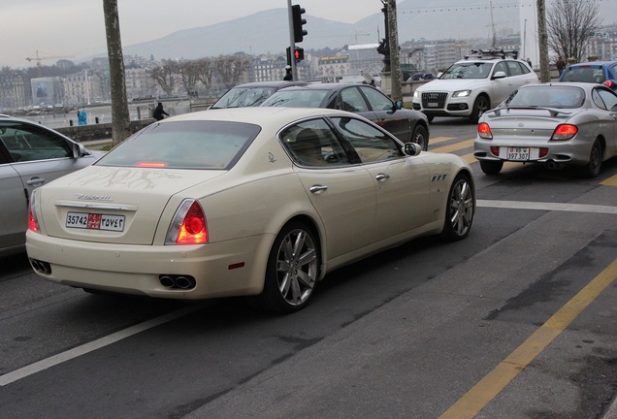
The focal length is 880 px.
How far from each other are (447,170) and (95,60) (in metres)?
57.2

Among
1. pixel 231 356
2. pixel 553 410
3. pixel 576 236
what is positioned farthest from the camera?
pixel 576 236

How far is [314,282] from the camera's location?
6.68 meters

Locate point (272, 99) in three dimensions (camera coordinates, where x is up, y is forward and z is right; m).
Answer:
(1.91, 15.20, -0.63)

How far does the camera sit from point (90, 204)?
19.9 ft

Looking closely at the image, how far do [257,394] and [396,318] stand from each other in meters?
1.69

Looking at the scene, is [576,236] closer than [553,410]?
No

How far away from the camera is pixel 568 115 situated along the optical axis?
42.0 feet

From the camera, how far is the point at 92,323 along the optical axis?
21.2 ft

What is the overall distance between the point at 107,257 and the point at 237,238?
88cm

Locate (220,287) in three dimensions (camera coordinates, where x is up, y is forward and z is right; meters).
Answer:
(-0.52, 5.88, -0.59)

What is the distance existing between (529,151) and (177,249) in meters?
8.23

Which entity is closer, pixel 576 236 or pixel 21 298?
pixel 21 298

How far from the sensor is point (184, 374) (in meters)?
5.27

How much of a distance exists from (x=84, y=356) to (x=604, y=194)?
831 cm

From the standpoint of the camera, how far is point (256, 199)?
6.13 meters

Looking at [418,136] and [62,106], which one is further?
[62,106]

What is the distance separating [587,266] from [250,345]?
347 cm

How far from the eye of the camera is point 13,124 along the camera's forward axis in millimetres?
8766

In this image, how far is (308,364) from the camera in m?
5.38

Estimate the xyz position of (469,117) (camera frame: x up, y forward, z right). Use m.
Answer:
(2.54, 24.27, 4.45)

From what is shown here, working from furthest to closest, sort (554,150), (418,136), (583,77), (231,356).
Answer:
1. (583,77)
2. (418,136)
3. (554,150)
4. (231,356)

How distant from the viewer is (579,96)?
13.5m
